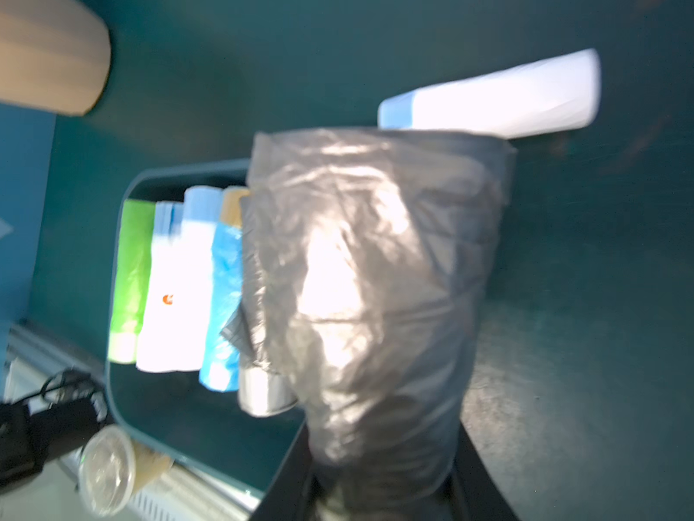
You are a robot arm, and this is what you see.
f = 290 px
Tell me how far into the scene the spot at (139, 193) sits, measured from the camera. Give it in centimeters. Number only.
32.9
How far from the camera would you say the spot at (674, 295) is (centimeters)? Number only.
18.5
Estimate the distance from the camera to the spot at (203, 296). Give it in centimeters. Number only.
25.9
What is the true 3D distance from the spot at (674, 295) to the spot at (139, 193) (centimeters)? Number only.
47.8
